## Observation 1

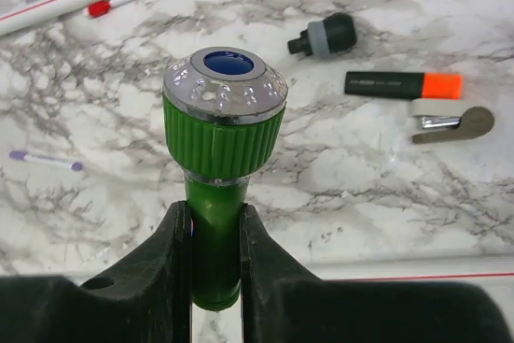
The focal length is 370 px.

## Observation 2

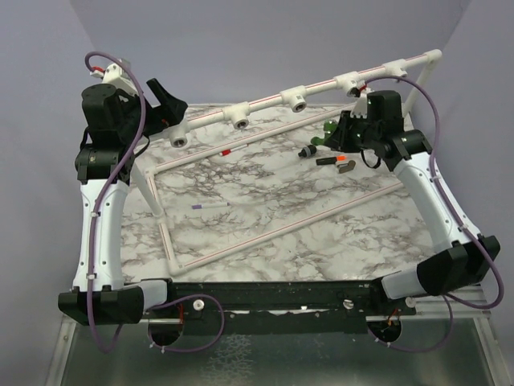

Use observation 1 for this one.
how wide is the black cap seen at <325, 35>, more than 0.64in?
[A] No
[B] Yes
B

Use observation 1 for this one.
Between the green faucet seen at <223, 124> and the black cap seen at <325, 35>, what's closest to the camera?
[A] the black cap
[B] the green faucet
B

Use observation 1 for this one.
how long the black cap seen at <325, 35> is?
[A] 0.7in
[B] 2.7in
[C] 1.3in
B

